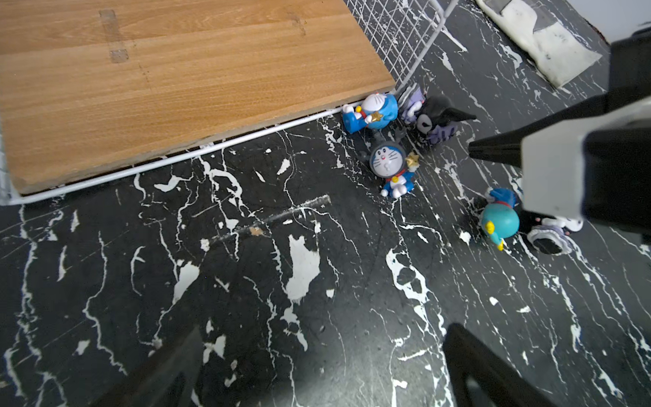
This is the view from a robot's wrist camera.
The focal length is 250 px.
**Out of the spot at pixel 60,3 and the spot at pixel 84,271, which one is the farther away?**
The spot at pixel 60,3.

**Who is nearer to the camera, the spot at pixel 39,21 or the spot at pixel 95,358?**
The spot at pixel 95,358.

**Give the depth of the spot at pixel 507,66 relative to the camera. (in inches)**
About 13.1 inches.

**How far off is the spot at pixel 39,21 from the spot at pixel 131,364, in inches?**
About 8.9 inches.

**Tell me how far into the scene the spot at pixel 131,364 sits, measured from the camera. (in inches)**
About 5.5 inches.

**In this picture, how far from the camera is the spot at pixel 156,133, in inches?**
About 6.7 inches.

